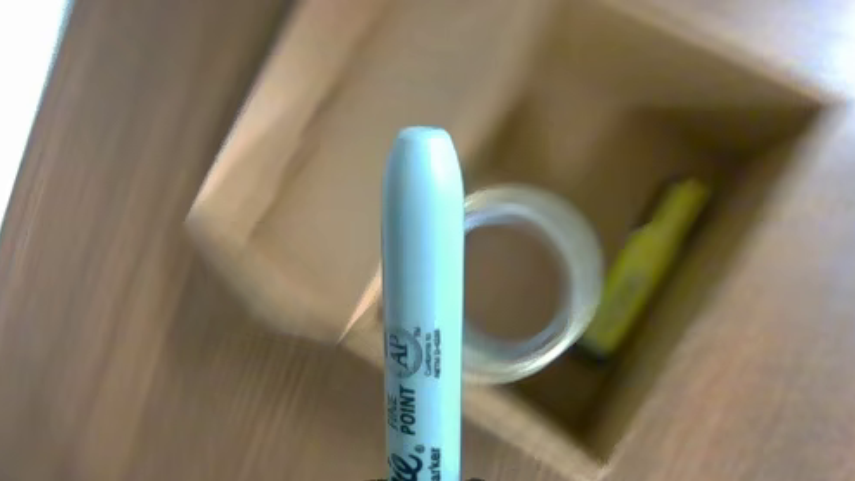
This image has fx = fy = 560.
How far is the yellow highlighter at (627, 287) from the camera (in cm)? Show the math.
Physical span ≈ 11.8 cm
Edges: (587, 352), (695, 179)
Apparent span = √((695 − 587)² + (352 − 179)²) = 204 px
Distance = focal length × physical span ÷ apparent span = 560 × 11.8 ÷ 204 = 32.4 cm
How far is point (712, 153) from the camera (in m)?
0.322
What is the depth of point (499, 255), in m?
0.346
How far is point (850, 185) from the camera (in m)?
0.319
